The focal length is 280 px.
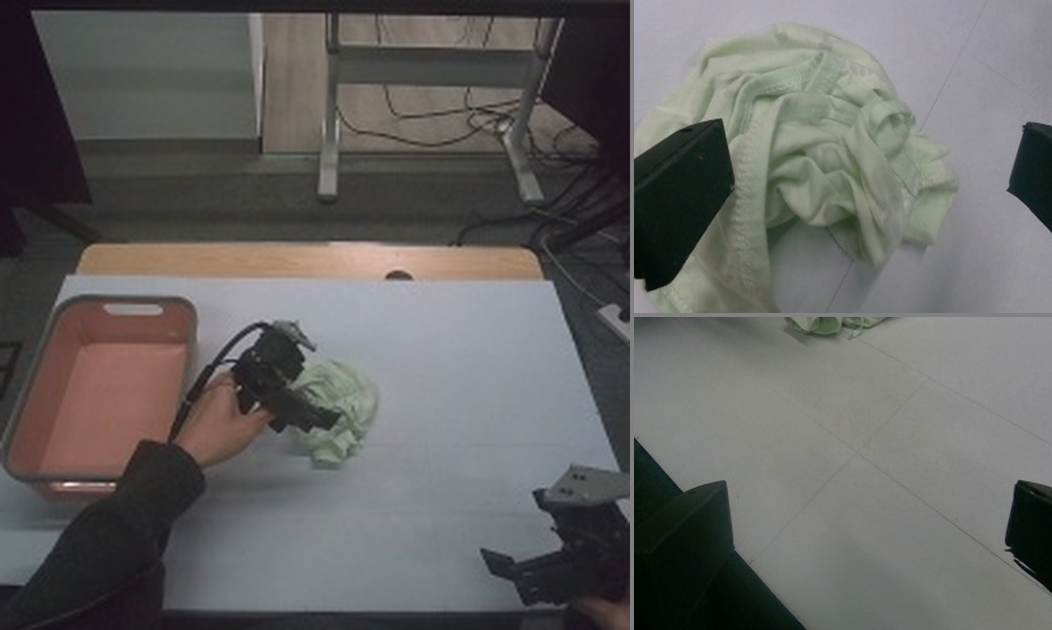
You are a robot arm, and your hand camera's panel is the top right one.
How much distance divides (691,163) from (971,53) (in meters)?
0.207

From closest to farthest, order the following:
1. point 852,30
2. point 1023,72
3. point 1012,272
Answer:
point 1012,272
point 852,30
point 1023,72

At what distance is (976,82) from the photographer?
20.0cm

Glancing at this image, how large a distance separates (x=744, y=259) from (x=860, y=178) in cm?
5.5

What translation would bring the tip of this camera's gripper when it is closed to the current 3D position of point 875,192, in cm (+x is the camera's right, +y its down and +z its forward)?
(-0.1, 0.8, 0.2)

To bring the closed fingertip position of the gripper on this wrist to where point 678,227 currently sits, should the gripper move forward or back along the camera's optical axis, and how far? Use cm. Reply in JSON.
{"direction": "back", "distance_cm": 4.5}

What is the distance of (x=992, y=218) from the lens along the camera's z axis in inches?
6.72

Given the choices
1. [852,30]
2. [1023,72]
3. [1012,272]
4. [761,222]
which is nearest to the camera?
[761,222]

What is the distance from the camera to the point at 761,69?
5.33 inches

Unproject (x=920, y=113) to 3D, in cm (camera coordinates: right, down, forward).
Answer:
(5.1, -2.8, 18.3)

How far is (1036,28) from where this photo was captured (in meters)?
0.232

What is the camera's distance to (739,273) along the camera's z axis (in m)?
0.107

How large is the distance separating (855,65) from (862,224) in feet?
0.268

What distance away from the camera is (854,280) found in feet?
0.476

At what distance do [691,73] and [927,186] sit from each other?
14.0 cm

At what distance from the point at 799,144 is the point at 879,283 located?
0.085 m

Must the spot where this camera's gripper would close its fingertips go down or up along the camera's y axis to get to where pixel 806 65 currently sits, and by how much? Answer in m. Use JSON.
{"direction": "up", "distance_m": 0.051}

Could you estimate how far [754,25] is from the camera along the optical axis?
0.179 meters

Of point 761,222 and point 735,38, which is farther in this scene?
point 735,38

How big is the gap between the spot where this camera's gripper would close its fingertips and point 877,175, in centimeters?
0.5

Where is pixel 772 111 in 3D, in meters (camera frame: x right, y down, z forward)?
(-0.028, -0.018, 0.114)

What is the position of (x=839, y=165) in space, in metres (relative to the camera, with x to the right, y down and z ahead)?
(-0.001, 0.004, 0.127)

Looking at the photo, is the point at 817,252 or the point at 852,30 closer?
the point at 817,252

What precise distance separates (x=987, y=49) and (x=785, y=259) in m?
0.206

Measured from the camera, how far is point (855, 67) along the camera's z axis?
5.75 inches

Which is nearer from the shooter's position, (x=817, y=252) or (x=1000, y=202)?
(x=817, y=252)

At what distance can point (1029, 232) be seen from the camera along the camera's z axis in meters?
0.173
